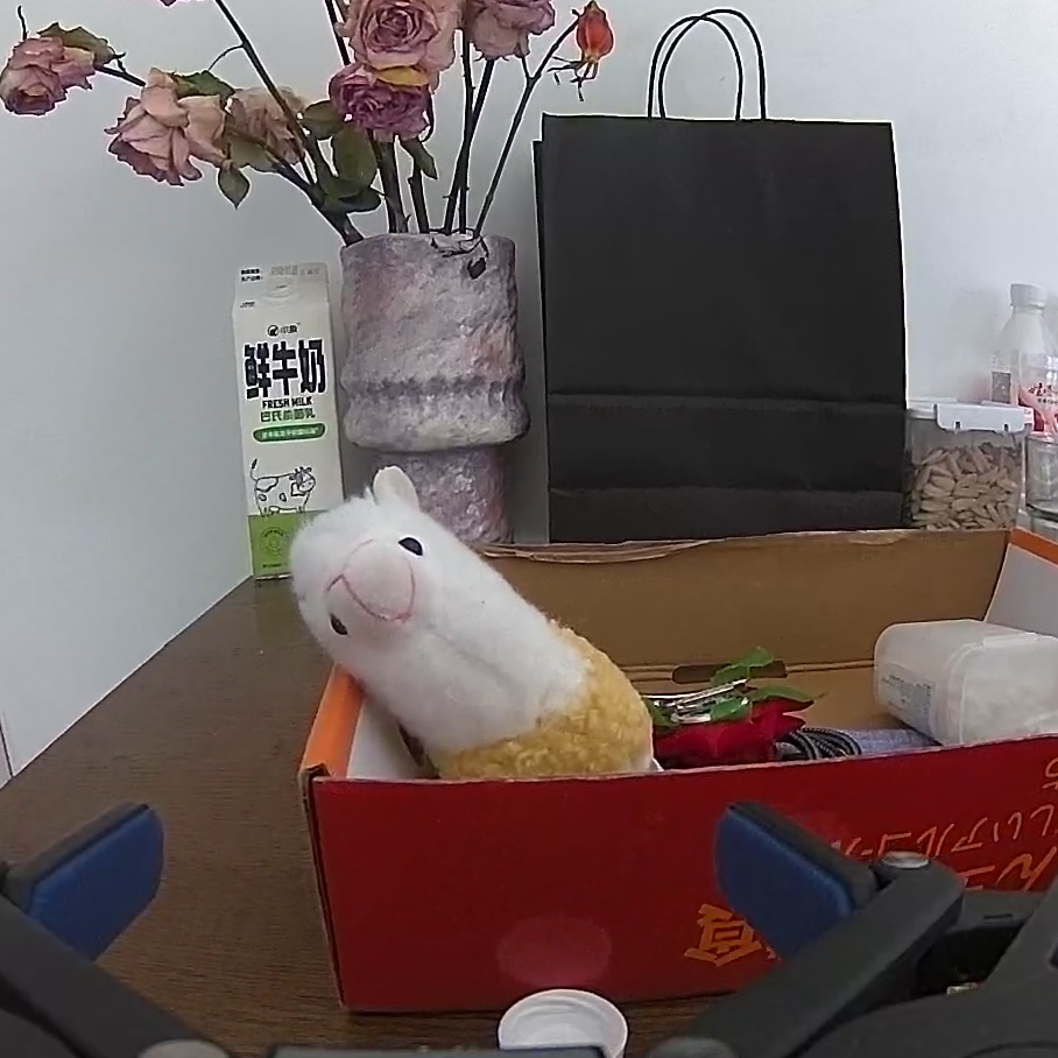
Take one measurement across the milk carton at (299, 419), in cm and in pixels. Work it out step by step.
Real size ≈ 6.9 cm
Edges: (241, 423), (335, 417)
Size in pixels = √((335 − 241)² + (423 − 417)²) = 94 px
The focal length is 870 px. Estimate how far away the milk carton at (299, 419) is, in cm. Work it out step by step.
Distance = focal length × real size / size in pixels = 870 × 6.9 / 94 = 63.9 cm
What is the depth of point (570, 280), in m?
0.555
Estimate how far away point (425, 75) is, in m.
0.450
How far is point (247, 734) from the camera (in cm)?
38.3
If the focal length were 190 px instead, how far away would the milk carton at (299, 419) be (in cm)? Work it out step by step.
Distance = focal length × real size / size in pixels = 190 × 6.9 / 94 = 13.9 cm
